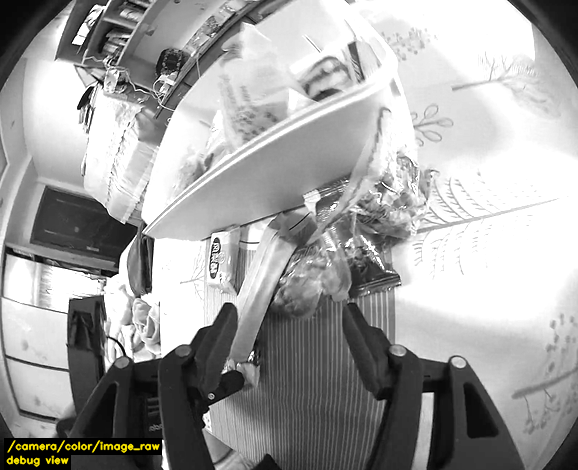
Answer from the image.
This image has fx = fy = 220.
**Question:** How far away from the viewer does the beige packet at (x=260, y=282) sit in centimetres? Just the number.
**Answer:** 15.1

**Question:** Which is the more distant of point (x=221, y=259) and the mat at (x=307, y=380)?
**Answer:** point (x=221, y=259)

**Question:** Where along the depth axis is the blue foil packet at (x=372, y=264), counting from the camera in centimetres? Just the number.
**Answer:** 12.6

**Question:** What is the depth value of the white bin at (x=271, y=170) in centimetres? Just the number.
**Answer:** 12.1

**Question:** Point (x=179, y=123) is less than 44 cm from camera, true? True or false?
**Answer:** true

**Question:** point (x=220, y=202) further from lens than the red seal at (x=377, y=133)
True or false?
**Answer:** true

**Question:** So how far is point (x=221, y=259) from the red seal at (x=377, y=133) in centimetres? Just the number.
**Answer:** 19.1

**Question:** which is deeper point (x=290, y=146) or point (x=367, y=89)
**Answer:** point (x=290, y=146)

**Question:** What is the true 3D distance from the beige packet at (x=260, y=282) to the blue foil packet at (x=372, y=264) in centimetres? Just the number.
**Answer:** 7.6

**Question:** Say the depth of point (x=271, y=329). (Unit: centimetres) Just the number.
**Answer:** 18.6

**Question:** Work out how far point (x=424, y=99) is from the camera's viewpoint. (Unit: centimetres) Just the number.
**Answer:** 12.5

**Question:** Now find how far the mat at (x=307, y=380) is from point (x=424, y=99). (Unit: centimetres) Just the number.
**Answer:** 24.7

